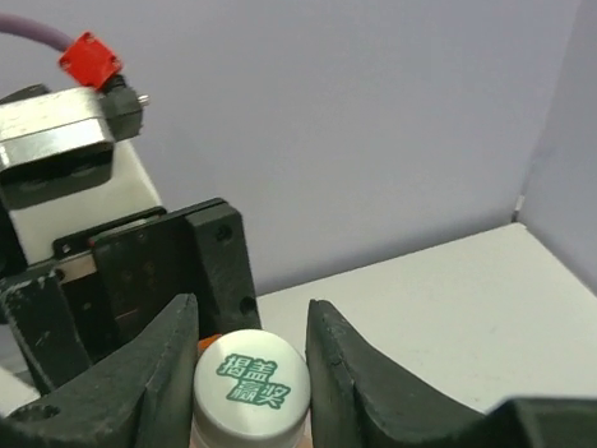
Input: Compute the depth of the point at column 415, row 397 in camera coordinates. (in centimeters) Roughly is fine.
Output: 8
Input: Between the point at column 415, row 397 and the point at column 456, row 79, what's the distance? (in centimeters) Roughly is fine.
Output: 77
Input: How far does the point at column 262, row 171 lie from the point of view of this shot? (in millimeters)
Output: 762
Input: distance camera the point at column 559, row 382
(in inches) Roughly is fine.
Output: 31
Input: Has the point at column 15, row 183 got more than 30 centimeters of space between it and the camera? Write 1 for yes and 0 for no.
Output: 0
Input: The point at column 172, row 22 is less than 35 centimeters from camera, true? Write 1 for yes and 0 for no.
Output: 0
